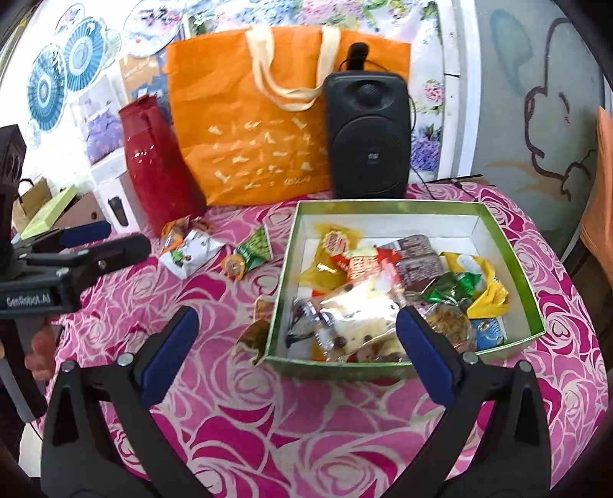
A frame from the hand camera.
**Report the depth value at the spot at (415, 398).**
16.8cm

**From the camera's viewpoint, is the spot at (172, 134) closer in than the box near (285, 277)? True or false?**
false

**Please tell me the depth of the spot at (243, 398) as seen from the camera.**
19.7cm

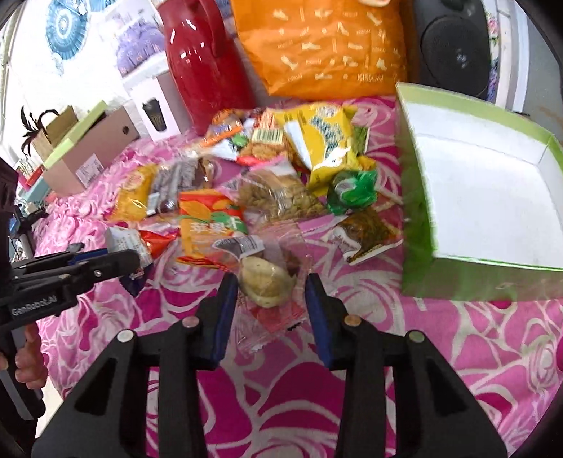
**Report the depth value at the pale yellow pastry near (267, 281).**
10.6cm

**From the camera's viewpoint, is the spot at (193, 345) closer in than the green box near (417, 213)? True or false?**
true

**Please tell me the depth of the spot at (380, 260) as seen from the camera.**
16.4cm

